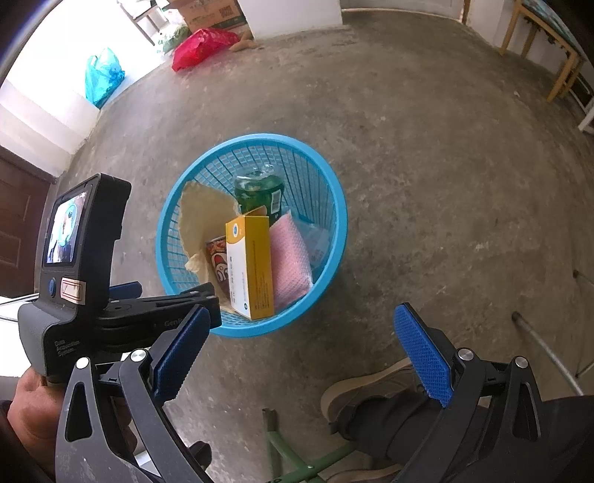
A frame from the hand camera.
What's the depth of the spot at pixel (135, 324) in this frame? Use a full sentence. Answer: The depth of the spot at pixel (135, 324) is 8.9 cm.
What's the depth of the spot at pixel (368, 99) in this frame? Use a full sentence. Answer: The depth of the spot at pixel (368, 99) is 50.3 cm.
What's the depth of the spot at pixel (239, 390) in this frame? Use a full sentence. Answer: The depth of the spot at pixel (239, 390) is 40.7 cm.
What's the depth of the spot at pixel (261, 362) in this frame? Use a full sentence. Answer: The depth of the spot at pixel (261, 362) is 41.4 cm.
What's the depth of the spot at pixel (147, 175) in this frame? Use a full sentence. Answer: The depth of the spot at pixel (147, 175) is 61.0 cm.
